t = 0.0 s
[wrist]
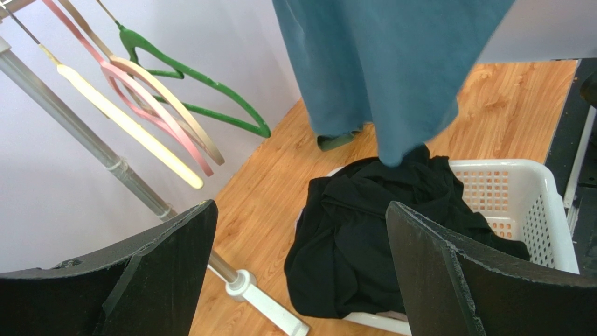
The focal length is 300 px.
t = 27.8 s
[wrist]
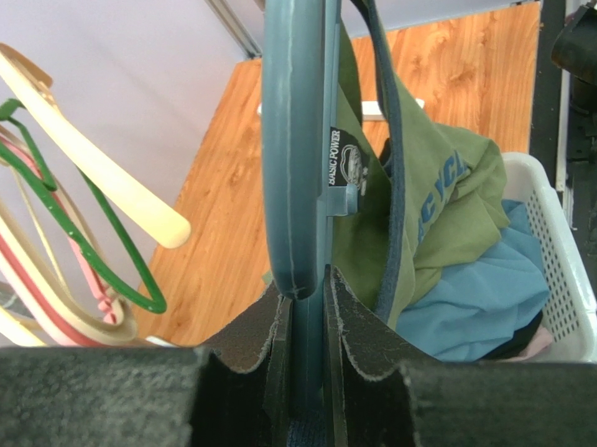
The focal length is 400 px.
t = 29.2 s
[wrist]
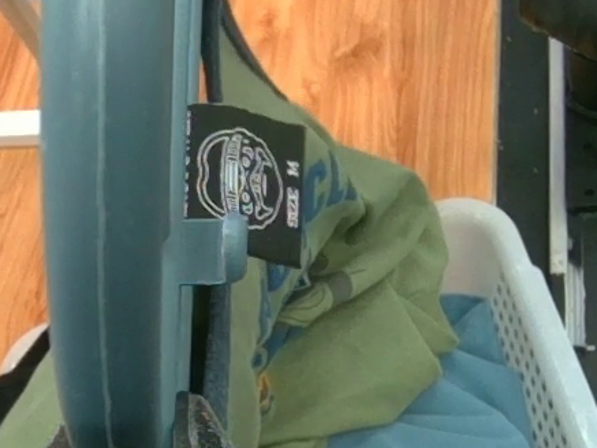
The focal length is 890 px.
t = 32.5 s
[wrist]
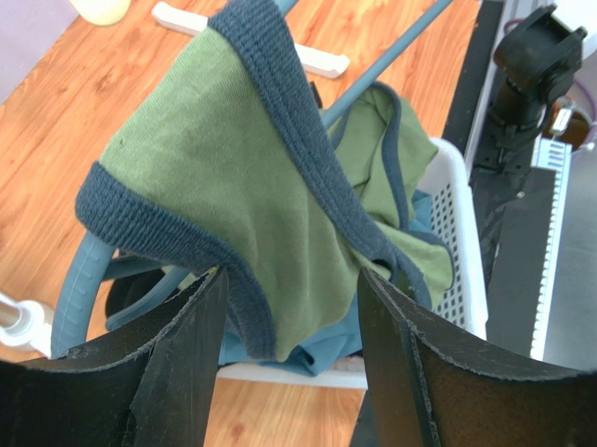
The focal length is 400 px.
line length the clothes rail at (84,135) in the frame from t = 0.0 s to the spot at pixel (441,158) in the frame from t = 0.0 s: 50.3 centimetres
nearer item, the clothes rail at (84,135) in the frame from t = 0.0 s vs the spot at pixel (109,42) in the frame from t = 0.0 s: the clothes rail at (84,135) in the frame from t = 0.0 s
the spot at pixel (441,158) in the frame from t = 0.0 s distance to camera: 48.5 centimetres
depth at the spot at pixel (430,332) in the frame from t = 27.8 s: 39.1 centimetres
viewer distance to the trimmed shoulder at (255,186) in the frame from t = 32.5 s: 13.6 centimetres
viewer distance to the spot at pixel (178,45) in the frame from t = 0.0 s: 72.6 centimetres
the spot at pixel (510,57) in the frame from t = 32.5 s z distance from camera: 46.7 centimetres
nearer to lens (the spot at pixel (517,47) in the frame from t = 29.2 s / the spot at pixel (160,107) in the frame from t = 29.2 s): the spot at pixel (160,107) in the frame from t = 29.2 s
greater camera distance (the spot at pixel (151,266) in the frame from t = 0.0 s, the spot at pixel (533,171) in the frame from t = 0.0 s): the spot at pixel (533,171) in the frame from t = 0.0 s
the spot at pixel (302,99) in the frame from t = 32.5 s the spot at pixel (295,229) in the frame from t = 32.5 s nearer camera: the spot at pixel (302,99) in the frame from t = 32.5 s
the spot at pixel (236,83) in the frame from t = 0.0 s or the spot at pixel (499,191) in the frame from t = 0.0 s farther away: the spot at pixel (236,83) in the frame from t = 0.0 s
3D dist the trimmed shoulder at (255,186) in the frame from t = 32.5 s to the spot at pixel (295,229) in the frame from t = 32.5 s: 2.8 centimetres
